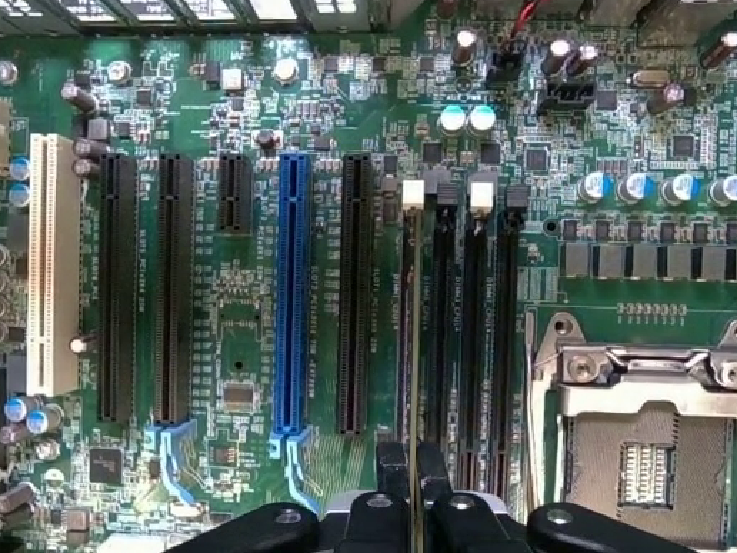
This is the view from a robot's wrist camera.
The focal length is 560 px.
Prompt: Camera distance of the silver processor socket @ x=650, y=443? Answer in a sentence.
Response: From where the picture was taken, the silver processor socket @ x=650, y=443 is about 17.6cm away.

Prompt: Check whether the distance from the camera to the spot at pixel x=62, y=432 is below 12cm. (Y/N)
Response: N

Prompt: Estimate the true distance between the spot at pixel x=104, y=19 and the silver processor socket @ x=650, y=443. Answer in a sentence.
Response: A string stretched from the spot at pixel x=104, y=19 to the silver processor socket @ x=650, y=443 would measure 22.4cm.

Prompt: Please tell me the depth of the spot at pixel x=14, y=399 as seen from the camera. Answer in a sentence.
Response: From where the picture was taken, the spot at pixel x=14, y=399 is about 18.7cm away.

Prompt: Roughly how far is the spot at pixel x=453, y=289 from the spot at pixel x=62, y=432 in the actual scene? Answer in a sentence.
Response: distance from the spot at pixel x=453, y=289 to the spot at pixel x=62, y=432 is roughly 14.5cm

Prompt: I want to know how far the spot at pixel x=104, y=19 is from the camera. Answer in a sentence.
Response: The spot at pixel x=104, y=19 appears at a camera distance of 18.5cm.

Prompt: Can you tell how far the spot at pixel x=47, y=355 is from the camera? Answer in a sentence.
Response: The spot at pixel x=47, y=355 lies at roughly 17.9cm from the camera.

